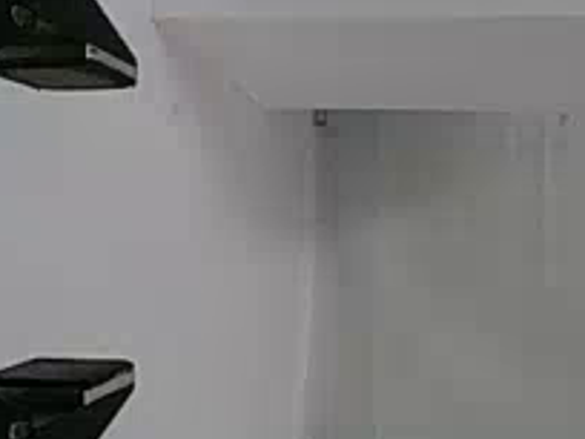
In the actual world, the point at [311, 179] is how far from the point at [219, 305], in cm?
39.4
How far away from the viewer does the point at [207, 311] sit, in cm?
69.2
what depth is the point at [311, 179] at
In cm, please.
105.8
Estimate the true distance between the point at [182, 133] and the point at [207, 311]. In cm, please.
19.6
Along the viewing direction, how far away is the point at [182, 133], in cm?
62.1
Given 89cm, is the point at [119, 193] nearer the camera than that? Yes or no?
yes
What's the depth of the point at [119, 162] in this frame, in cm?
52.4
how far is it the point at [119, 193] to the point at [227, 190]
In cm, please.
21.5
